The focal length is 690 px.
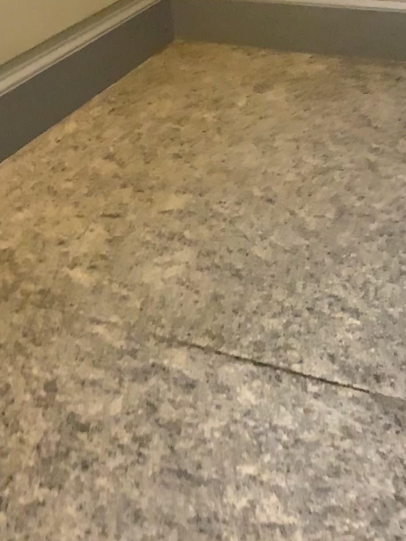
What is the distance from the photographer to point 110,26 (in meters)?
3.66

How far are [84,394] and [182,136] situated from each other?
160cm

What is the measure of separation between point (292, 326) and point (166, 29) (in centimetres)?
263

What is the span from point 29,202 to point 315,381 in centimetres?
148

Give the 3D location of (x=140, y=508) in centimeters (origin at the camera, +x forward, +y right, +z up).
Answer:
(160, -15, -55)

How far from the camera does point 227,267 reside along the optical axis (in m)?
2.33

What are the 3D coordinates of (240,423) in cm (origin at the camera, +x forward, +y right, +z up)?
(178, 10, -40)

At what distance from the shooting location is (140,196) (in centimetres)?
278

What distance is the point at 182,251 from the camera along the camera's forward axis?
96.0 inches

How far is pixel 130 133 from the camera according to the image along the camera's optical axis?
10.6 feet

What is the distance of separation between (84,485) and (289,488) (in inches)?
19.4

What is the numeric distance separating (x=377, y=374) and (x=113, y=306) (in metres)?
0.86

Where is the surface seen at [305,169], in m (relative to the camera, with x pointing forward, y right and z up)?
(2.84, 0.43, 0.42)

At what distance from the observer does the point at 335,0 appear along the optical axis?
3.67 m

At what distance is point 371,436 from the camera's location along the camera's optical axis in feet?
5.58

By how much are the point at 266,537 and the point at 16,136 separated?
7.33 ft

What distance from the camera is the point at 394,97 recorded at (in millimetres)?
3347

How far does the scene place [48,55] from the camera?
10.7 ft
